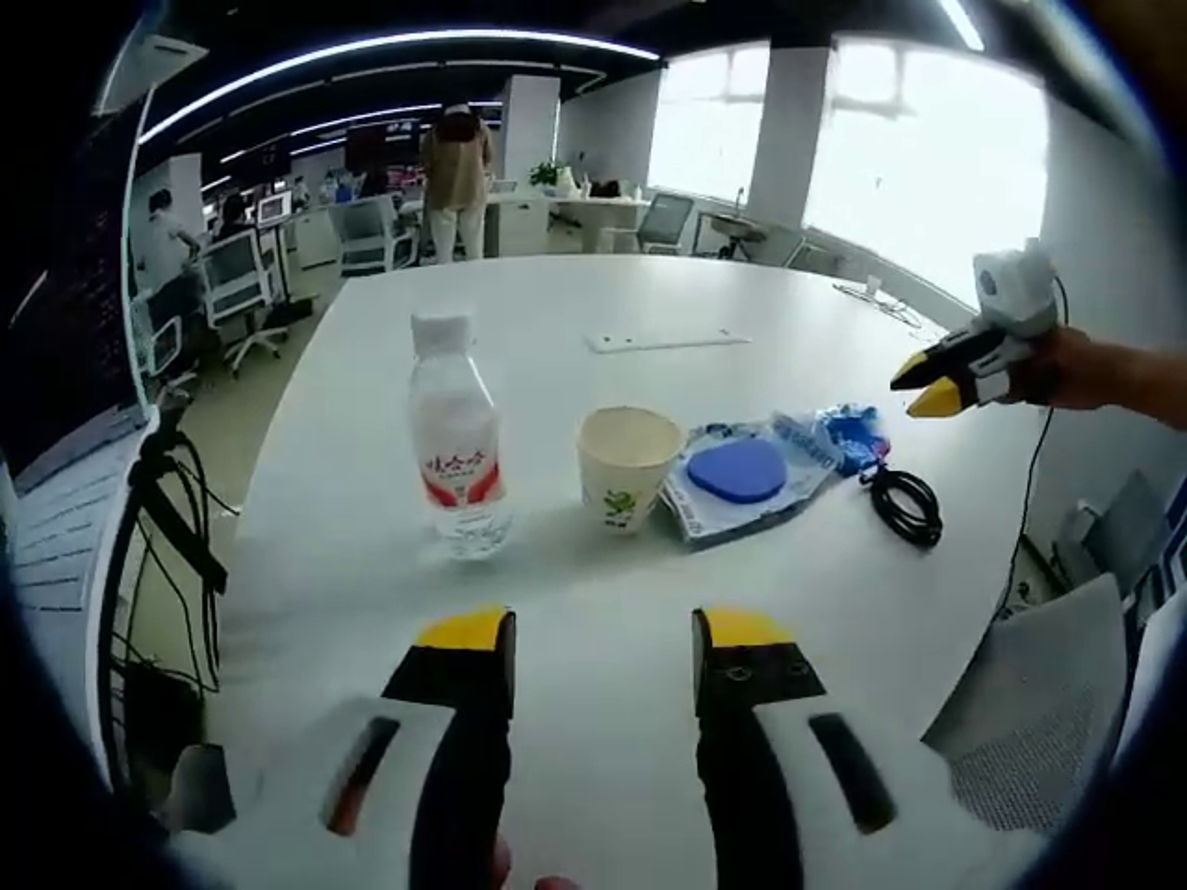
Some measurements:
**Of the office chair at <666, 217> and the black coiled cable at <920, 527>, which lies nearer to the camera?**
Of the office chair at <666, 217> and the black coiled cable at <920, 527>, the camera is closer to the black coiled cable.

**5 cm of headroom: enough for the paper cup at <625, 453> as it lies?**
no

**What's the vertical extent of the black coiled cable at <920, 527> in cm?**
In this pose, the height of the black coiled cable at <920, 527> is 1.6 cm.

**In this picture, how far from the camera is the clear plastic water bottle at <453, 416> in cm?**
Along the camera's viewing axis, the clear plastic water bottle at <453, 416> is 18.7 cm out.

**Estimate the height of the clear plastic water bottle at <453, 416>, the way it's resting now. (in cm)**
In this pose, the height of the clear plastic water bottle at <453, 416> is 17.1 cm.

